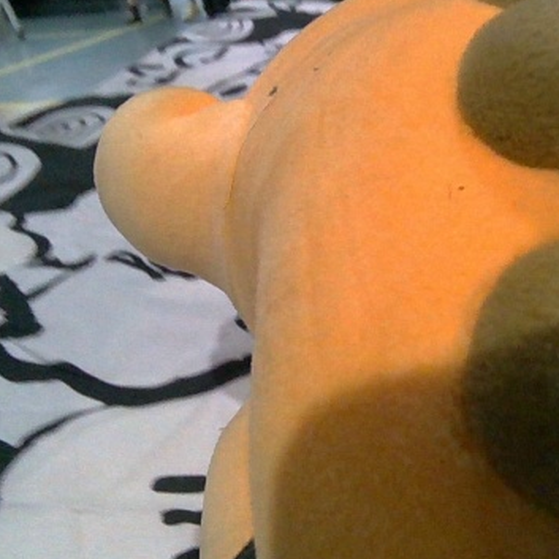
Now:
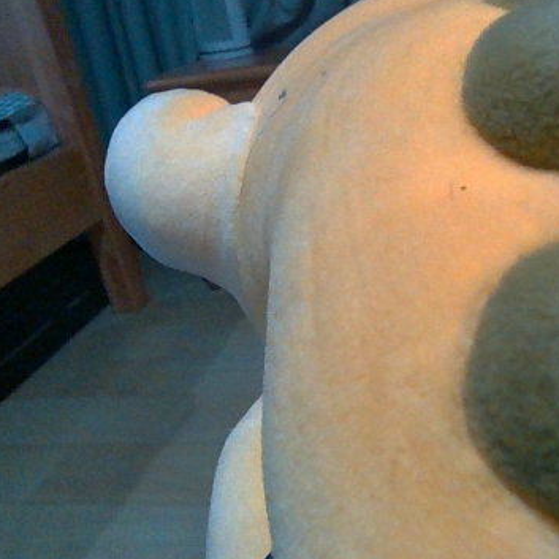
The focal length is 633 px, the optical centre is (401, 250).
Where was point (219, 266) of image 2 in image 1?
moved
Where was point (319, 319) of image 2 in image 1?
moved
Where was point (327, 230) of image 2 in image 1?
moved
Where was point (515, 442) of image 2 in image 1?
on the gripper
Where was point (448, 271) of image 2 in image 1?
moved
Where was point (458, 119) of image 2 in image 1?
moved
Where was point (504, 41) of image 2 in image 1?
moved
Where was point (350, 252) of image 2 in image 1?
moved
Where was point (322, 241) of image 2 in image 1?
moved
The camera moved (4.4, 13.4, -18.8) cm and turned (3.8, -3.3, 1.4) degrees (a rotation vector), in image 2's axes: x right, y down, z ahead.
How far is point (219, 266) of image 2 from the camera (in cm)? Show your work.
In image 1: it moved, so can't triangulate
Depth by eye: about 12.8 cm
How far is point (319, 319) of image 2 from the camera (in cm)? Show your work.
In image 1: it moved, so can't triangulate
Depth by eye: about 6.4 cm
